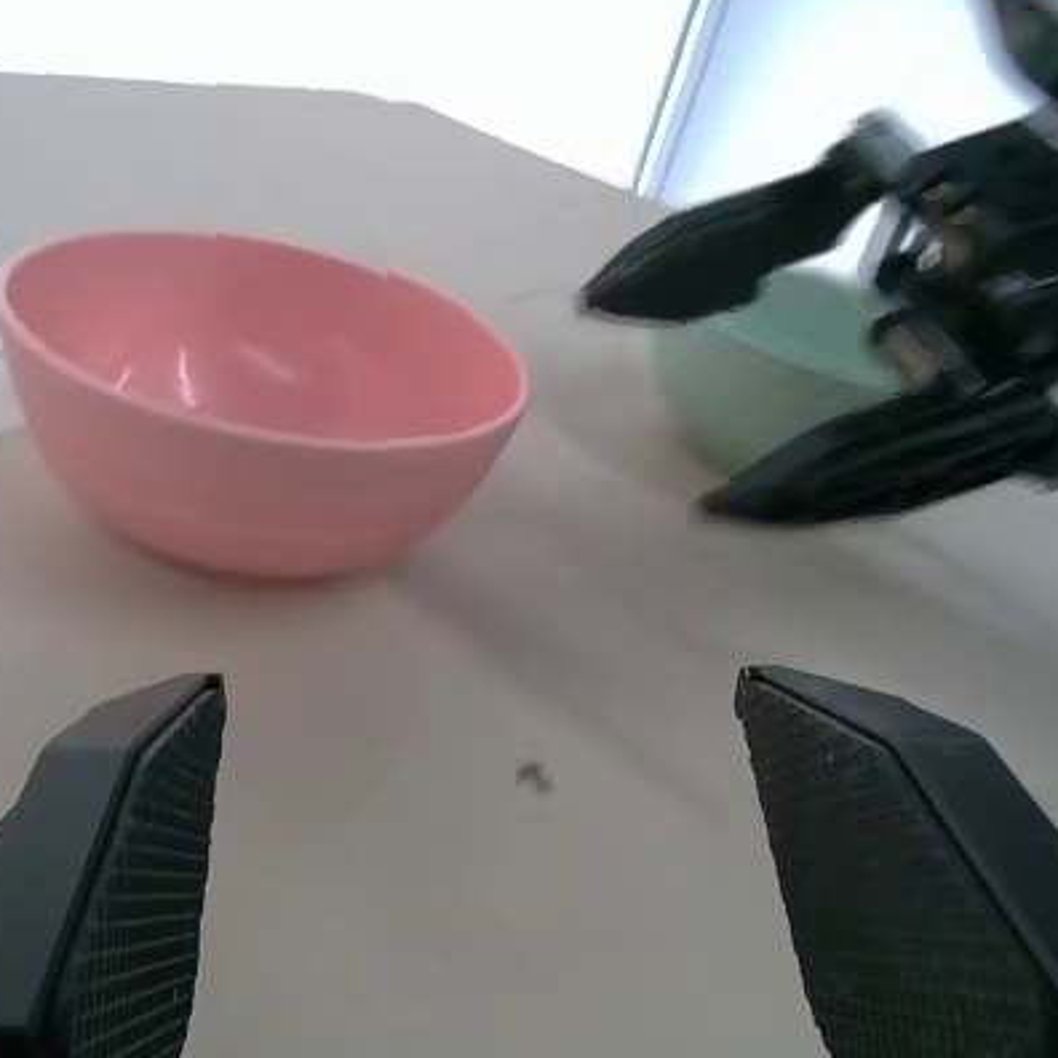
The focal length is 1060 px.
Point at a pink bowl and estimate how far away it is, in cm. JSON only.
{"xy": [257, 396], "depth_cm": 33.8}
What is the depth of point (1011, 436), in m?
0.250
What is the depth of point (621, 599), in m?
0.327
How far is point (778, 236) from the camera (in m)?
0.284
